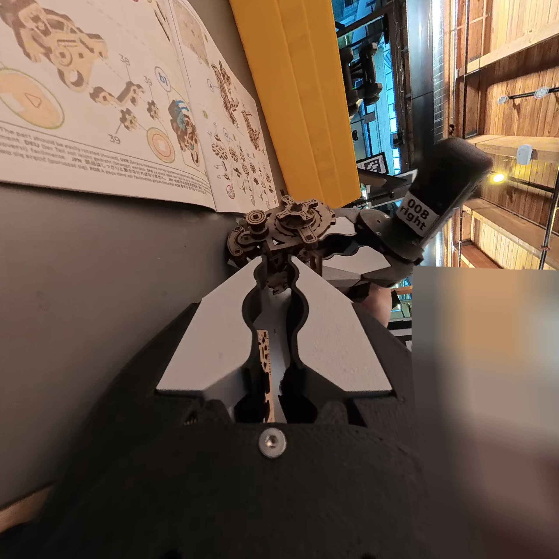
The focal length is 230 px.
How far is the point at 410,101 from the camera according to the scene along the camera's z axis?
16.251ft

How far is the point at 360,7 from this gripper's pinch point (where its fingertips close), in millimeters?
7355

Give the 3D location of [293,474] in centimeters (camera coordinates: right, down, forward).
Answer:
(0.3, 3.8, 4.6)

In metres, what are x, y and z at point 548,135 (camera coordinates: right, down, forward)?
(3.680, -1.973, 3.214)

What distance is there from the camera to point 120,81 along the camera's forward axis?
0.10 metres

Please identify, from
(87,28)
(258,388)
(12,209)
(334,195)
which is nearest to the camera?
(12,209)

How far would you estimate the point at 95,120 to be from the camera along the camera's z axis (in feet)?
0.28

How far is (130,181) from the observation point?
0.10 meters

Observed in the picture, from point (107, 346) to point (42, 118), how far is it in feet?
0.24

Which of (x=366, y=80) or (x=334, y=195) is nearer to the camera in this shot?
(x=334, y=195)

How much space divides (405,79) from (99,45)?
672.6cm

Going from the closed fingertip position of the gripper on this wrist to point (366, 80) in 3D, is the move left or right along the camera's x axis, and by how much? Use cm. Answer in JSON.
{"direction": "right", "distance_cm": 30.7}

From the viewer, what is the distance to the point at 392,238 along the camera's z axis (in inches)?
8.81

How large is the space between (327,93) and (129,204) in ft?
0.94

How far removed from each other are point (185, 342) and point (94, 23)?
0.13m

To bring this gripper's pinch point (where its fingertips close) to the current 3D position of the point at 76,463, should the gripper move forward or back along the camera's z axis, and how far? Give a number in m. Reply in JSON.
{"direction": "back", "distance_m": 0.102}

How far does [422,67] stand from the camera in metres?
4.59

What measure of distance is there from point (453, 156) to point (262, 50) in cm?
24.9

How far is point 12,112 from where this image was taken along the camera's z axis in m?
0.07

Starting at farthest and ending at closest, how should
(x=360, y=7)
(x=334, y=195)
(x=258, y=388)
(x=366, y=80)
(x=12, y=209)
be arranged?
1. (x=360, y=7)
2. (x=366, y=80)
3. (x=334, y=195)
4. (x=258, y=388)
5. (x=12, y=209)

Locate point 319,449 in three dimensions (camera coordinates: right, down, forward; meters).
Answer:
(0.008, 0.036, 0.049)

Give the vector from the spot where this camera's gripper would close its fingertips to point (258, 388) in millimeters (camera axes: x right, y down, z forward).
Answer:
(-13, 86, 0)

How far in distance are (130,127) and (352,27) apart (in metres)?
6.20

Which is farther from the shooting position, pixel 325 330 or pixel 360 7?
pixel 360 7

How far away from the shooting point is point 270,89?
29.3 cm

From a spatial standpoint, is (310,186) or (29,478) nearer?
(29,478)

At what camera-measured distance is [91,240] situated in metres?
0.08
